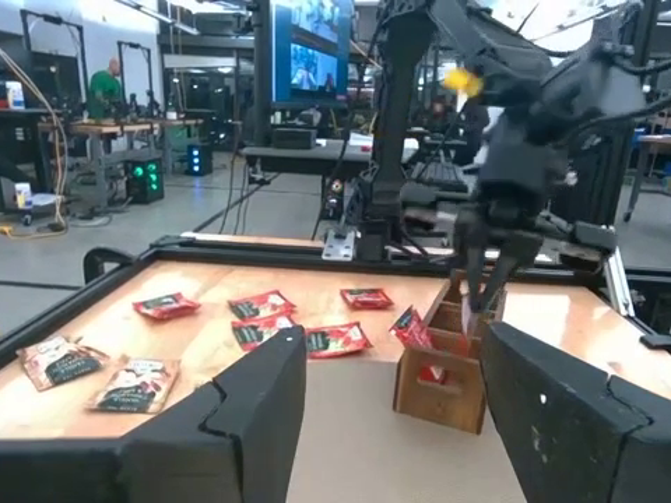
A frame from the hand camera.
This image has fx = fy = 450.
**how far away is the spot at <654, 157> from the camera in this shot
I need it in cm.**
457.2 centimeters.

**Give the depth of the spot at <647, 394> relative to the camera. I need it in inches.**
2.6 inches.

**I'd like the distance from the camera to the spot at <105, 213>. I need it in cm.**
433.6 centimeters.

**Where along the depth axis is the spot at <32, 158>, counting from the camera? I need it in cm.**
393.0 centimeters.

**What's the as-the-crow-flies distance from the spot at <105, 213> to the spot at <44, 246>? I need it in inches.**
36.7 inches.

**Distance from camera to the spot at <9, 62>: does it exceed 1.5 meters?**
Yes.

